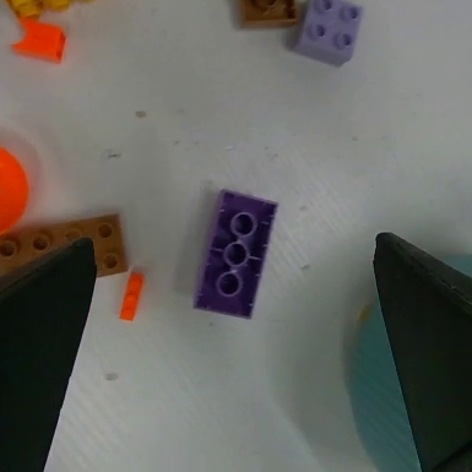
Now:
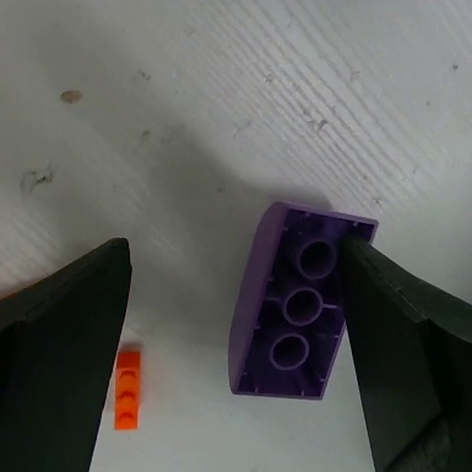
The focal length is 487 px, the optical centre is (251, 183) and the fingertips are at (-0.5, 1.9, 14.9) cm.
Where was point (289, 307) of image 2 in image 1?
[228, 254]
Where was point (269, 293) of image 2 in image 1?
[215, 245]
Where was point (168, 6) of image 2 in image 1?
[201, 79]
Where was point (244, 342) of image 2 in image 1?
[200, 275]
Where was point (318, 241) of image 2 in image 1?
[244, 213]
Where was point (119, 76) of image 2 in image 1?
[168, 109]
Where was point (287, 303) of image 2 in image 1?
[226, 251]
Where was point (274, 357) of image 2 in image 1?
[219, 286]
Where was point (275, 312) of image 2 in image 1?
[219, 256]
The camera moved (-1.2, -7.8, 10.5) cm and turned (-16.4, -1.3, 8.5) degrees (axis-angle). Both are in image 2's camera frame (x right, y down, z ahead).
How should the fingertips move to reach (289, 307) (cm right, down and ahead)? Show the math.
In image 1: (228, 254)
Lens distortion: small
Without the rotation = (228, 254) rotated by (16.4, 1.3, -8.5) degrees = (239, 116)
Shift in y = 116 − 307 = -191 px
Pixels from centre = 116 − 183 = -67 px
Depth = (focal length × move down − pixels from centre × move ahead) ÷ shift = (487 × (-7.8) − (-67) × 10.5) ÷ (-191) = (-3798.6 − (-703.5)) ÷ (-191) = -3095.1 ÷ (-191) = 16.2 cm
Right of the camera = (x − centre x) × depth ÷ focal length = (289 − 251) × 16.2 ÷ 487 = 1.3 cm
Down from the camera = (y − centre y) × depth ÷ focal length = (307 − 183) × 16.2 ÷ 487 = 4.1 cm
From the fingertips = (right, down, depth) − fingertips = (1.3, 4.1, 16.2) − (-0.5, 1.9, 14.9) = (1.8, 2.2, 1.3) cm
Is that point where the fingertips would close? no
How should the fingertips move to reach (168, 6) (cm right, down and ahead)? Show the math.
In image 1: (201, 79)
Lens distortion: small
Without the rotation = (201, 79) rotated by (16.4, 1.3, -8.5) degrees = (180, -71)
Shift in y = -71 − 6 = -77 px
Pixels from centre = -71 − 183 = -254 px
Depth = (focal length × move down − pixels from centre × move ahead) ÷ shift = (487 × (-7.8) − (-254) × 10.5) ÷ (-77) = (-3798.6 − (-2667)) ÷ (-77) = -1131.6 ÷ (-77) = 14.7 cm
Right of the camera = (x − centre x) × depth ÷ focal length = (168 − 251) × 14.7 ÷ 487 = -2.5 cm
Down from the camera = (y − centre y) × depth ÷ focal length = (6 − 183) × 14.7 ÷ 487 = -5.3 cm
From the fingertips = (right, down, depth) − fingertips = (-2.5, -5.3, 14.7) − (-0.5, 1.9, 14.9) = (-2.0, -7.2, -0.2) cm
Is that point where the fingertips would close? no
